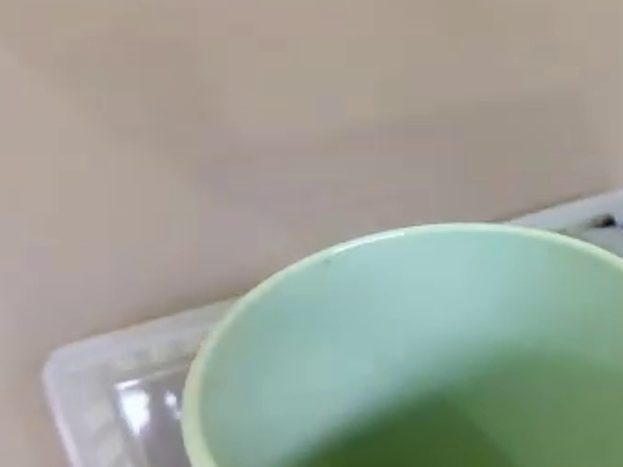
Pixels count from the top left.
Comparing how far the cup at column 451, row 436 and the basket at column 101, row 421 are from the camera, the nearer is the cup.
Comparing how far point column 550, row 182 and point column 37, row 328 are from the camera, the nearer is point column 37, row 328.
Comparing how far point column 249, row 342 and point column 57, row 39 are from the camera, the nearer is point column 249, row 342.
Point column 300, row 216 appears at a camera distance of 12 inches.
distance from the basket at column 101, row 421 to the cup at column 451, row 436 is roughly 4 inches
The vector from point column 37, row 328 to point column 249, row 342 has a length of 7 inches.
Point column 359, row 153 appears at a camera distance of 12 inches.
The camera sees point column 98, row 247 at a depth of 11 inches.
